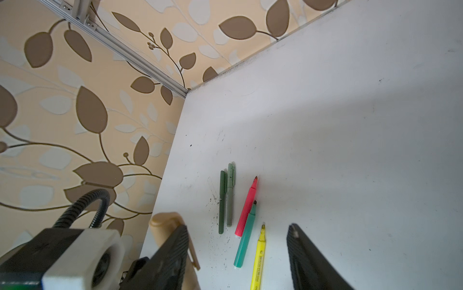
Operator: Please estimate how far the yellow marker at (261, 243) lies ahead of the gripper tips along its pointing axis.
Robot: It's 12.4 centimeters.
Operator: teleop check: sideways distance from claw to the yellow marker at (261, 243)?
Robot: Maybe 4.6 centimeters to the right.
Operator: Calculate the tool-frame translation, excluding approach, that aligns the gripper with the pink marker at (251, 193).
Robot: The in-plane displacement from the gripper axis to the pink marker at (251, 193) amounts to 3.4 centimeters to the right and 16.2 centimeters down.
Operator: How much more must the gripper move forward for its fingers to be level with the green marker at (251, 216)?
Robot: 16.5 centimeters.
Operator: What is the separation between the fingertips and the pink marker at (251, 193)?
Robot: The pink marker at (251, 193) is 25.8 centimeters away.
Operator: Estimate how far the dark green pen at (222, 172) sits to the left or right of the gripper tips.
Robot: Looks like 3.4 centimeters to the left.
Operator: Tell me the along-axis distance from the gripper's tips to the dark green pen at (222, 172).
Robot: 28.0 centimeters.
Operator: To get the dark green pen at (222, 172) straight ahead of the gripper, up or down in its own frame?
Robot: It's down in the gripper's frame.
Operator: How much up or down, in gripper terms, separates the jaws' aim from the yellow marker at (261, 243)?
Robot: Go 20.1 centimeters down.
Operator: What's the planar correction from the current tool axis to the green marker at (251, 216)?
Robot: It's 3.2 centimeters to the right and 18.7 centimeters down in the gripper's frame.
